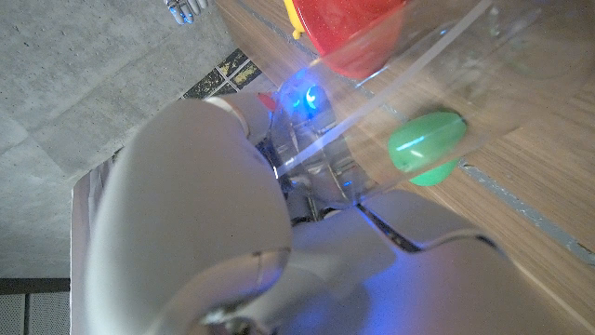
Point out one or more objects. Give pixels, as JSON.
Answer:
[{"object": "apple", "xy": [427, 145]}]

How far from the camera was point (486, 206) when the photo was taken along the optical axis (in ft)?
0.874

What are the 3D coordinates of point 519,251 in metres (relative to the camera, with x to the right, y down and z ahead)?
(0.289, 0.093, 0.266)

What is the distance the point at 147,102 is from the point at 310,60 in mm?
798

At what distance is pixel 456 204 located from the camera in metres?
0.314

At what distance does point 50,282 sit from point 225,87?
1.425 metres

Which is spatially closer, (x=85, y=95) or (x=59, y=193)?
(x=85, y=95)

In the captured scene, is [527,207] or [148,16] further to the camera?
[148,16]

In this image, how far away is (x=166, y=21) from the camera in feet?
2.488

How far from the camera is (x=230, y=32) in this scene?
0.882 metres

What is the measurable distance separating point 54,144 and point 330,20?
3.636 feet

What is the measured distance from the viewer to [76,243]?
2.289 feet

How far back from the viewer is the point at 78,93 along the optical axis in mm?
747

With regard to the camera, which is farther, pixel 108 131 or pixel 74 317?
pixel 108 131

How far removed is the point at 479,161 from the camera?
237 millimetres

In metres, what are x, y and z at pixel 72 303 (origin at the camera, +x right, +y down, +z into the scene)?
(-0.622, 0.341, 0.590)

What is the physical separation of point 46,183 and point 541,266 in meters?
1.462

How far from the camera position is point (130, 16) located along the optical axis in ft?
2.290
